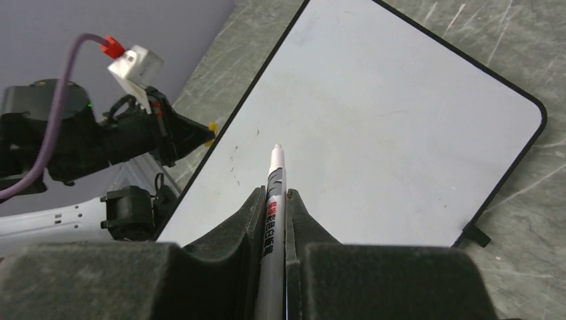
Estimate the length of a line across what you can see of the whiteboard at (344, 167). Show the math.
Real size ~ 29.5 cm
Edge pixels: (240, 102), (458, 239)
Size in the image = sqrt((458 - 240)**2 + (239 - 102)**2) = 257 px
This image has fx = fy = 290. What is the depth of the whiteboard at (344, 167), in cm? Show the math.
Distance = focal length * real size / size in the image = 290 * 29.5 / 257 = 33.3 cm
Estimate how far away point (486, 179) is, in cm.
32.0
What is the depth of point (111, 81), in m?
0.653
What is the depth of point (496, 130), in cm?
31.7
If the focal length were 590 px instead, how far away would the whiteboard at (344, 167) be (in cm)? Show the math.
Distance = focal length * real size / size in the image = 590 * 29.5 / 257 = 67.7 cm
